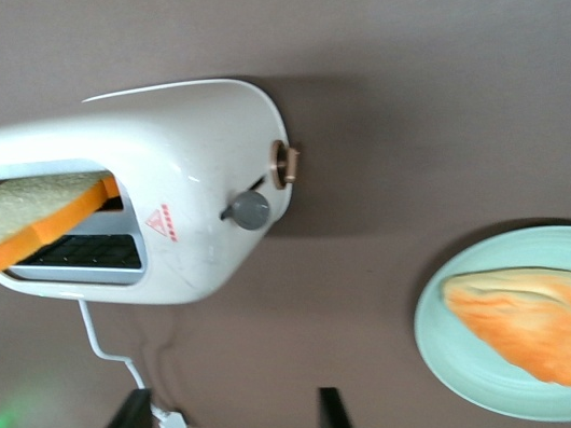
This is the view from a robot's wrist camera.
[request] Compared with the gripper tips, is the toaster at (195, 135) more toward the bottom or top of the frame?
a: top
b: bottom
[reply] a
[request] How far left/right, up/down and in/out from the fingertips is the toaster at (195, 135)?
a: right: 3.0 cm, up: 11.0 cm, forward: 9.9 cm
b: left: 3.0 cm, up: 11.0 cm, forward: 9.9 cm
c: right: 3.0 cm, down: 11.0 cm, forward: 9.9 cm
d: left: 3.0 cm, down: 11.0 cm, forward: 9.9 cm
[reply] b
